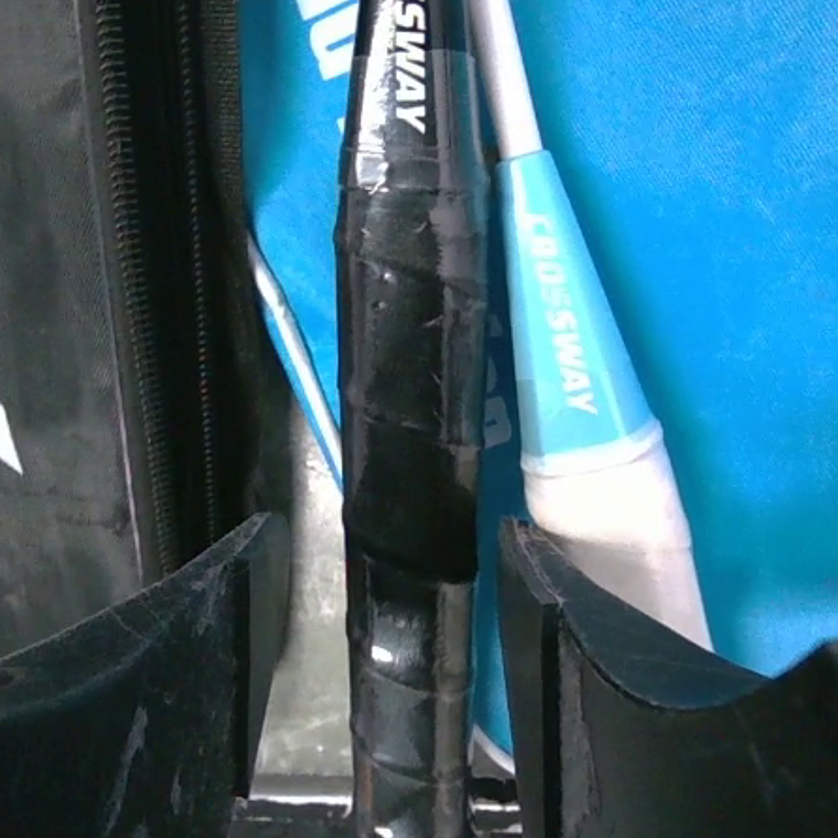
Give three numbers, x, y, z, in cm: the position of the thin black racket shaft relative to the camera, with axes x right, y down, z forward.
(-0.2, -3.3, 12.0)
